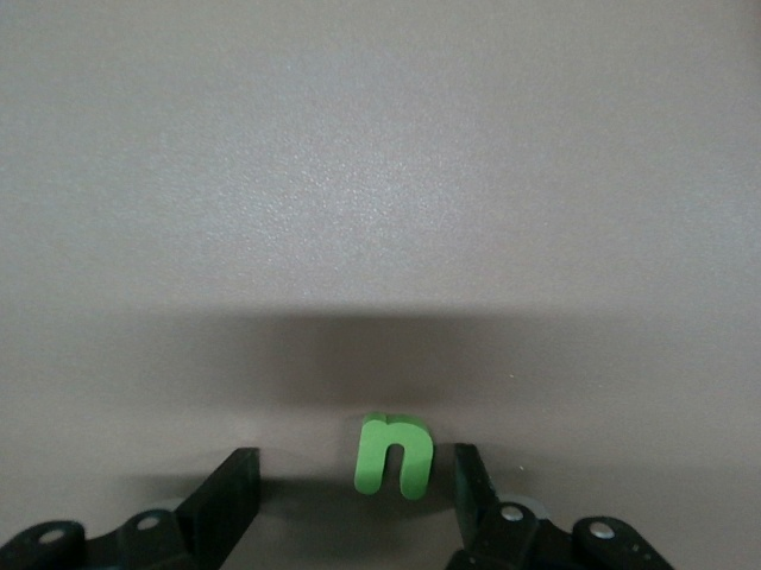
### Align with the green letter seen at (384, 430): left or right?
Measured against the claw, the green letter seen at (384, 430) lies right.

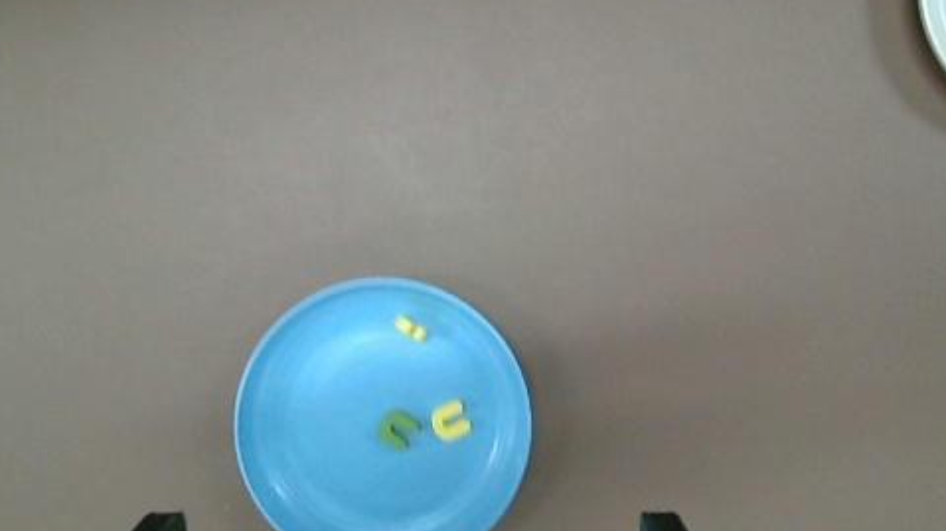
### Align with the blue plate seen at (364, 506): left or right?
Measured against the claw, the blue plate seen at (364, 506) lies left.

